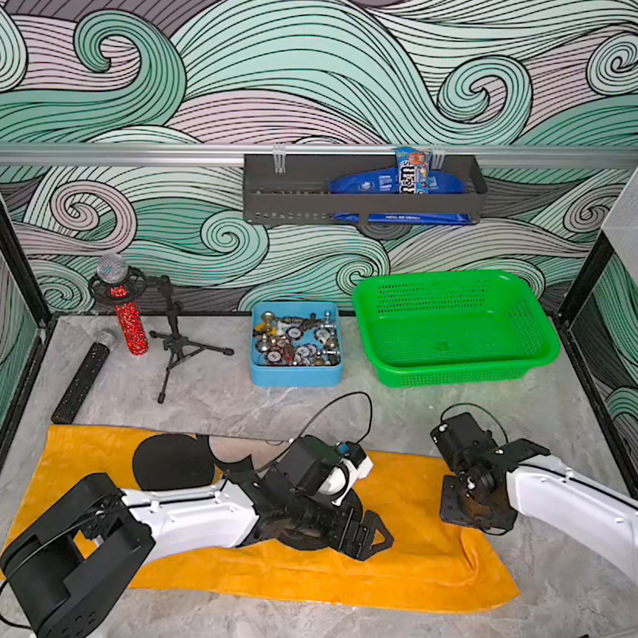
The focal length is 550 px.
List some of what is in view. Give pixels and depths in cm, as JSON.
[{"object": "blue tray of small parts", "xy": [298, 344], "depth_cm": 117.3}, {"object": "green plastic basket", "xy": [459, 328], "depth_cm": 119.7}, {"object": "black mini tripod", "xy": [178, 346], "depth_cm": 109.3}]
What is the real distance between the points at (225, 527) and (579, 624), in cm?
59.3
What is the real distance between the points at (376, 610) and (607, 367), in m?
0.711
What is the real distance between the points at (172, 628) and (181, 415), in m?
0.385
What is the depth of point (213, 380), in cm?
112.6
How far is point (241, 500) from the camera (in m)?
0.632
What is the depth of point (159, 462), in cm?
97.4
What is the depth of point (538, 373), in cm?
112.6
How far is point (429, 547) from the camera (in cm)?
88.6
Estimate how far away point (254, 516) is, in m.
0.626
